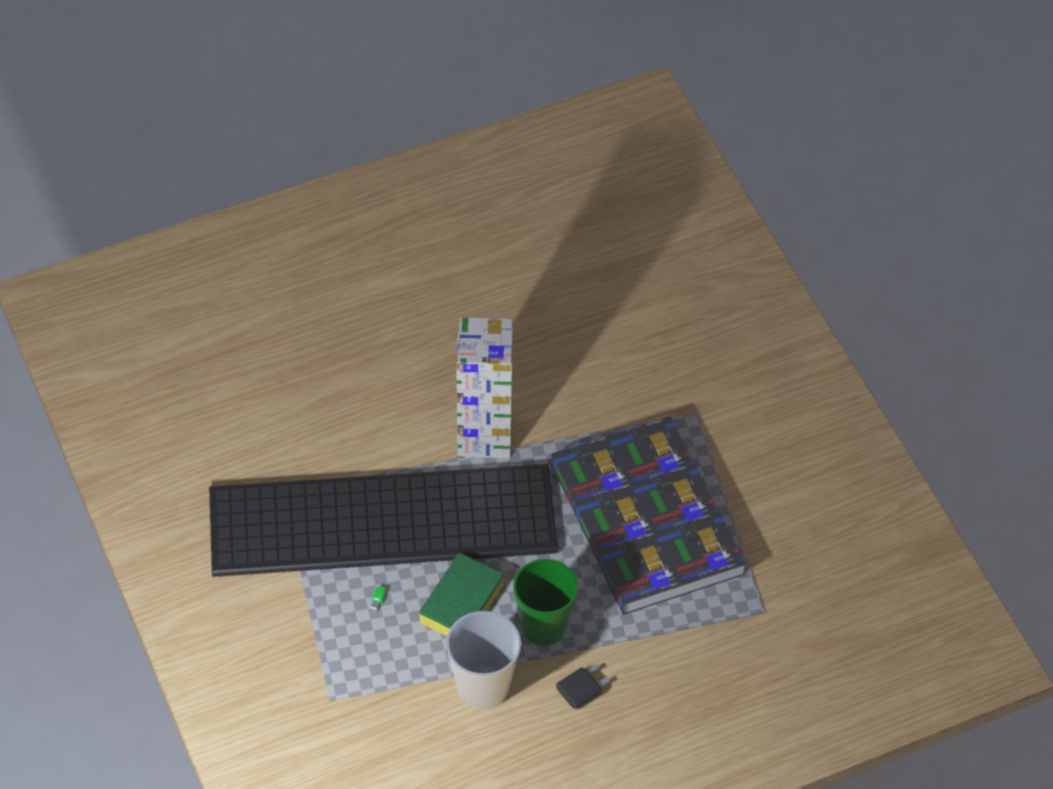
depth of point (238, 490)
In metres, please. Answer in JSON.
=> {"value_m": 3.54}
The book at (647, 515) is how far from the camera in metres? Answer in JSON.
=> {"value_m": 3.52}
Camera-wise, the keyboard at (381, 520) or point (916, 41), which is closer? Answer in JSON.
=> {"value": "keyboard at (381, 520)"}
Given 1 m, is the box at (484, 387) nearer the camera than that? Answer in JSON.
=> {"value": false}
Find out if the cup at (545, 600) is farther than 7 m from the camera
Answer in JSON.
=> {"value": false}
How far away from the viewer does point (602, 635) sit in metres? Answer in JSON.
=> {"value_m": 3.45}
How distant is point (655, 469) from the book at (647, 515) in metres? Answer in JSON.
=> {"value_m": 0.07}
